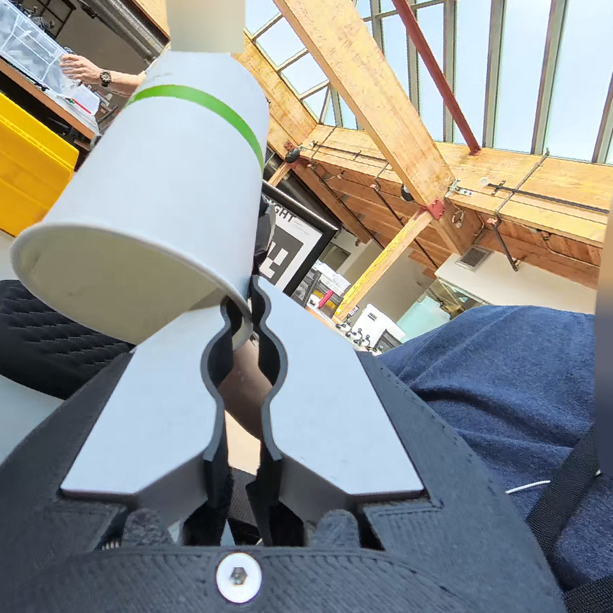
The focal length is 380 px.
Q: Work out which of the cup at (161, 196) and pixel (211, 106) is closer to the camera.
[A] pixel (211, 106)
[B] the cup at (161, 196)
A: B
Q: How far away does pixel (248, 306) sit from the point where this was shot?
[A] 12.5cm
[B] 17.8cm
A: A
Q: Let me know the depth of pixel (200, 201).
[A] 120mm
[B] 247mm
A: A
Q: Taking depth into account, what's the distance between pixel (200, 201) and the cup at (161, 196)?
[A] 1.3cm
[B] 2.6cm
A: A
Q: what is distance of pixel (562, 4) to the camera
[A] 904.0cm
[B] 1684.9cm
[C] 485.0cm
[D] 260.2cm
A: C
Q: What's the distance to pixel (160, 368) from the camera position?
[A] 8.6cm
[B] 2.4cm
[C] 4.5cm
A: A
